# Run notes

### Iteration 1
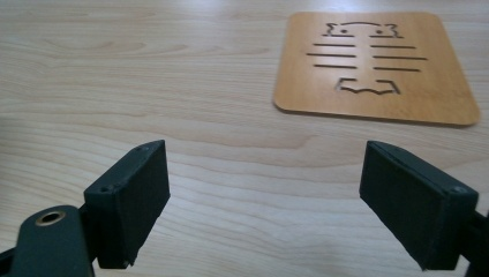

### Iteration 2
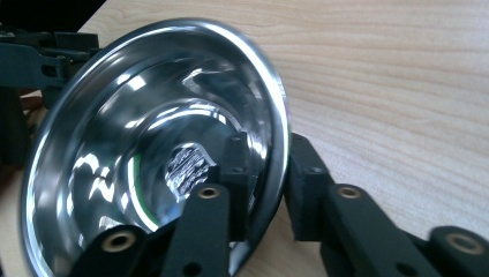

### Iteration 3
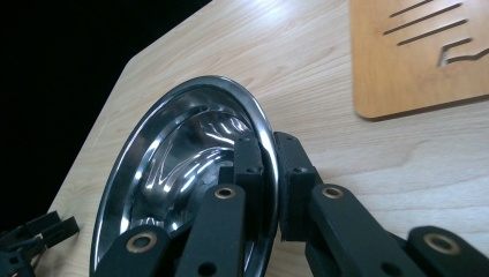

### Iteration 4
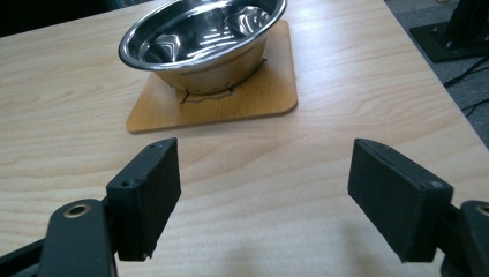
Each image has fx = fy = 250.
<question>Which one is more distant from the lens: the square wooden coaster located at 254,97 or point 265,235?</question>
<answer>the square wooden coaster located at 254,97</answer>
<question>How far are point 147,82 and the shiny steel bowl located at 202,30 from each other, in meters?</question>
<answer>0.073 metres</answer>
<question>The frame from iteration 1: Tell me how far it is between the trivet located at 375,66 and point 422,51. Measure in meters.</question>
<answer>0.044 metres</answer>
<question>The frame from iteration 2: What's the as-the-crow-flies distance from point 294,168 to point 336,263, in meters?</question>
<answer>0.029 metres</answer>
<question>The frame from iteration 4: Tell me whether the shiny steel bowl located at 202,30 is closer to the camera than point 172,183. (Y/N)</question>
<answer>N</answer>
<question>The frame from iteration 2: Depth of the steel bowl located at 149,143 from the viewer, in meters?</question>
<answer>0.170 metres</answer>
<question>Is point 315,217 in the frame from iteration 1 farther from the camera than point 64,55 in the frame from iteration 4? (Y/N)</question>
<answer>N</answer>
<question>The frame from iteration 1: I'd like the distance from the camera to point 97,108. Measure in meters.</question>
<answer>0.217 metres</answer>
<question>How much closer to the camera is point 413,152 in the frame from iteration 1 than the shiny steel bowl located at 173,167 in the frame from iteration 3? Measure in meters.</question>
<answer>0.029 metres</answer>
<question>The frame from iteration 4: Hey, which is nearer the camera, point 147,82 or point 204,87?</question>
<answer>point 204,87</answer>
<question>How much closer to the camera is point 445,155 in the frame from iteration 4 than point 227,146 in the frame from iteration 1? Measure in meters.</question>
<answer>0.049 metres</answer>
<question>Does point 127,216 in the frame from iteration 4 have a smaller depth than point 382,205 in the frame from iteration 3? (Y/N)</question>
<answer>Y</answer>
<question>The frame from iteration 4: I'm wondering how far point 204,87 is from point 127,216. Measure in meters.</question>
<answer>0.137 metres</answer>
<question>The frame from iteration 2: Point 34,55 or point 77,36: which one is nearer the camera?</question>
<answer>point 34,55</answer>
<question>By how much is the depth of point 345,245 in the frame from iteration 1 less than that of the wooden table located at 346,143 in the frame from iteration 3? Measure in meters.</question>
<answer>0.024 metres</answer>
